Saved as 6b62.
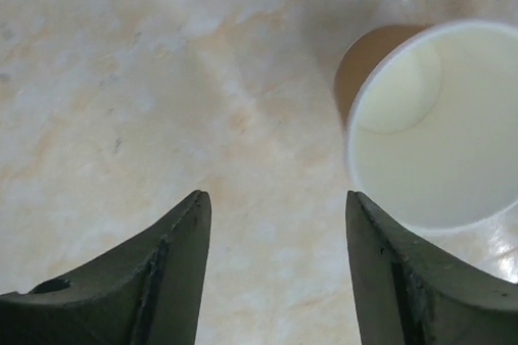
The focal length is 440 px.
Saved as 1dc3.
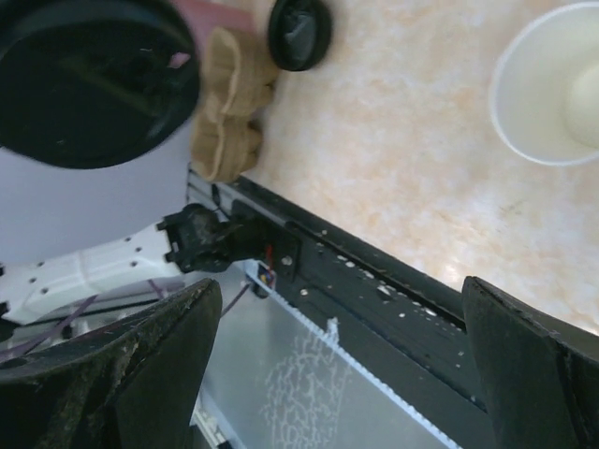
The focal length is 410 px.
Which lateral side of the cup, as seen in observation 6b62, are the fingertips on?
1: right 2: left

2

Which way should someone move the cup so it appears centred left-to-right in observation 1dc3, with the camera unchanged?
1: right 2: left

2

